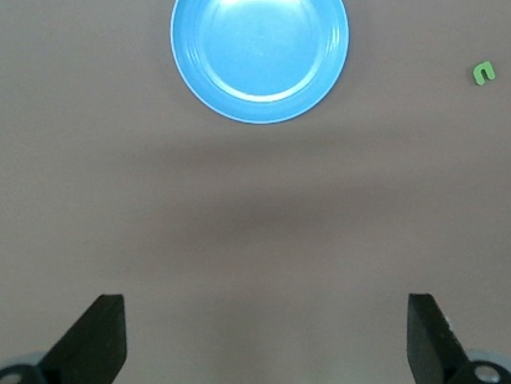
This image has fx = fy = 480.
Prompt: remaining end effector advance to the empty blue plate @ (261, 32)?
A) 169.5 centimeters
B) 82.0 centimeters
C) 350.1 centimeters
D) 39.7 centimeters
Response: D

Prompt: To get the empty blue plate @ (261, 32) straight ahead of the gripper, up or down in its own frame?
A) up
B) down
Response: A

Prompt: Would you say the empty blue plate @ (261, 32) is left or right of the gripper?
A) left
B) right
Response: A

